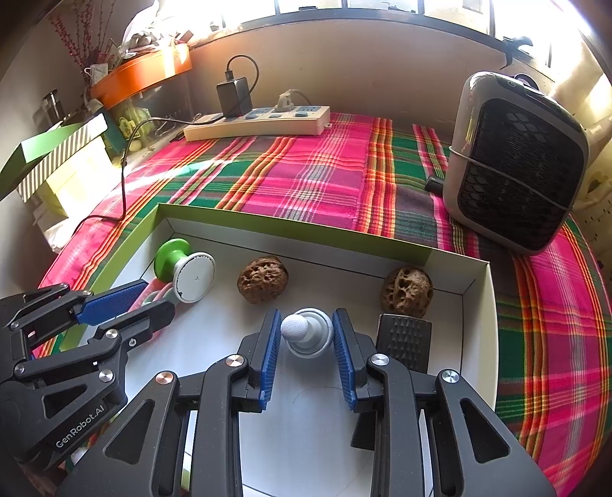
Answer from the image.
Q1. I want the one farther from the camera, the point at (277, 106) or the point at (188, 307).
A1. the point at (277, 106)

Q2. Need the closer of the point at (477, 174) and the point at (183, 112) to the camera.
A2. the point at (477, 174)

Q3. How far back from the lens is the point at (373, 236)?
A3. around 0.123 m

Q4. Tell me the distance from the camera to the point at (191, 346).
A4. around 0.126 m

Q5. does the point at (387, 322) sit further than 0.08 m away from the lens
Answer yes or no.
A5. yes

